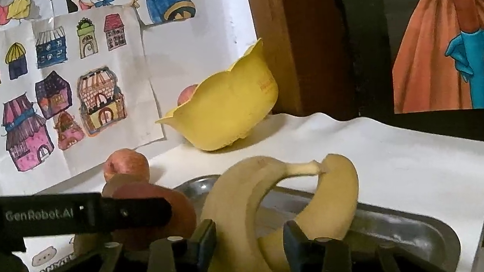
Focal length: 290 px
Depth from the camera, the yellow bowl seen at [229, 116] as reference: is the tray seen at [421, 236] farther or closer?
closer
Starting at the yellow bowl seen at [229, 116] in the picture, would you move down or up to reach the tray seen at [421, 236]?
down
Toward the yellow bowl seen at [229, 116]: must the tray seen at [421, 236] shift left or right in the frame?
left
